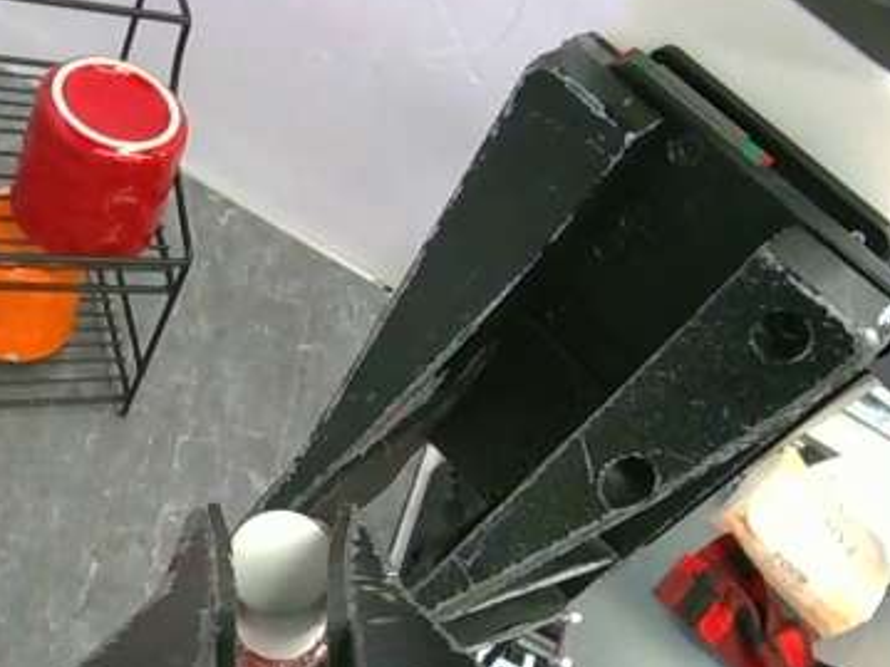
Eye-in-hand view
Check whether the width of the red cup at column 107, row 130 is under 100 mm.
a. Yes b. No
a.
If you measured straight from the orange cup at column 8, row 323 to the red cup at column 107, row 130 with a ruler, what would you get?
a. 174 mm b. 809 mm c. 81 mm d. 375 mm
a.
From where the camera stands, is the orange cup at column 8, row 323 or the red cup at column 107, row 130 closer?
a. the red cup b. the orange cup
a.
